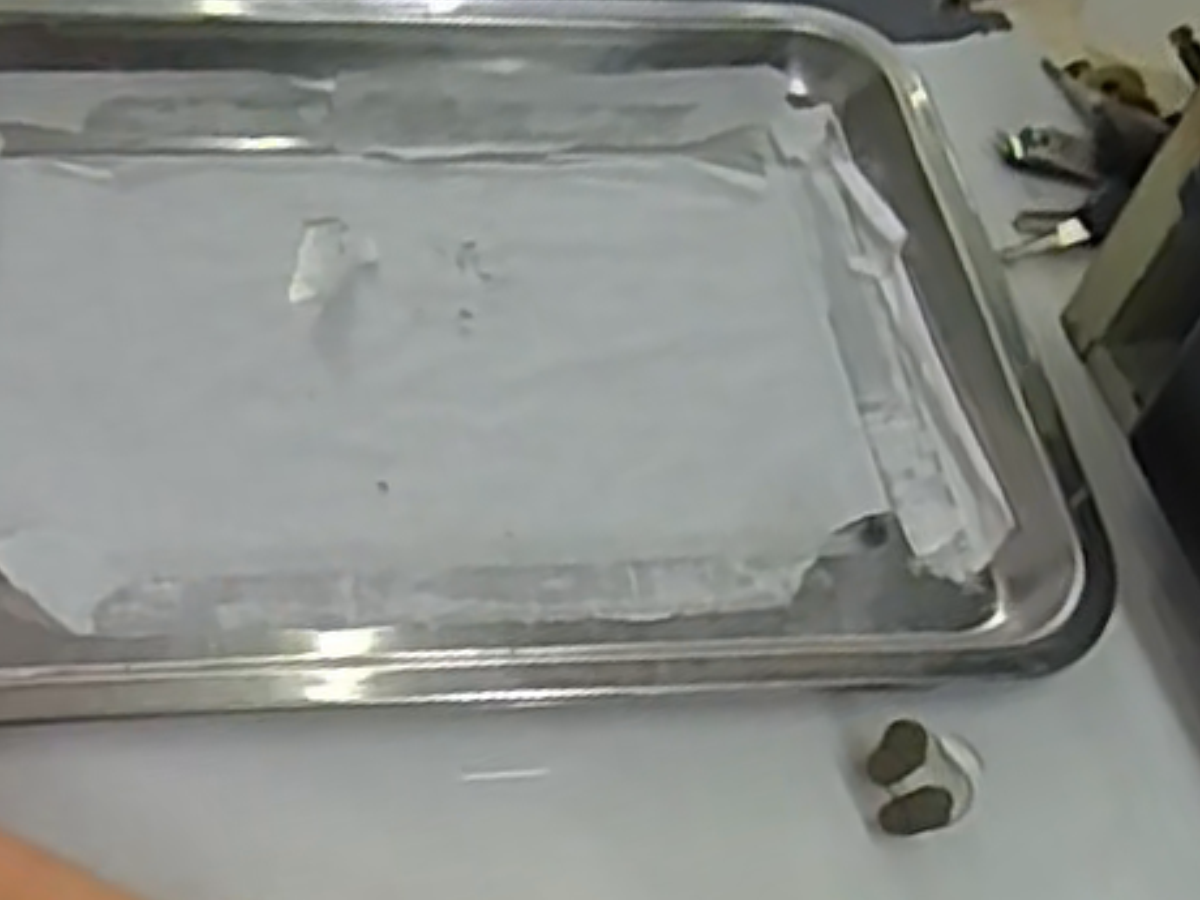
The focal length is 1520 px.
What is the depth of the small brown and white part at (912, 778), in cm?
36.8
